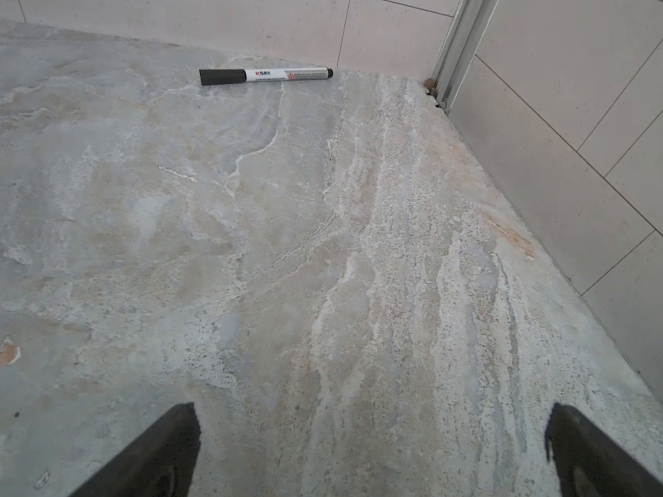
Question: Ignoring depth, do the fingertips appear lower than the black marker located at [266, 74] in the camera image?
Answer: Yes.

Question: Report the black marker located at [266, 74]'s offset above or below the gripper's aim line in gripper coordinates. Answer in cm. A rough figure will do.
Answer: Go 4 cm up.

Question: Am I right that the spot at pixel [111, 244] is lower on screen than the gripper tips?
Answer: No.

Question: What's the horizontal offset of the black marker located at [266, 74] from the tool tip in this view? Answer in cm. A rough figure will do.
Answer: I'd say 11 cm to the left.

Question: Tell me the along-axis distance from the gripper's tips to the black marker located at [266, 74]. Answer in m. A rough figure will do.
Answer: 0.33 m from the fingertips.

